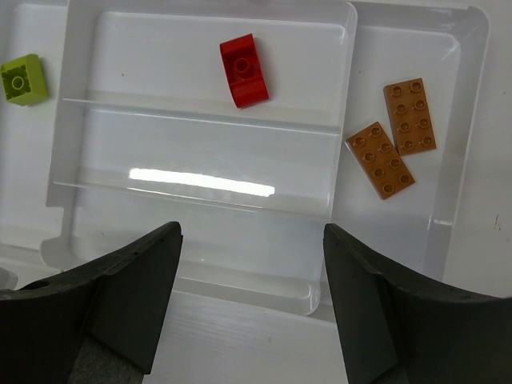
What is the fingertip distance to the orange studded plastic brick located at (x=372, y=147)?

17.2 centimetres.

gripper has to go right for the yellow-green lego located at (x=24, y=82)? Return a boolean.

False

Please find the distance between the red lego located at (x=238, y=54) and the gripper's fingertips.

19.3 centimetres.

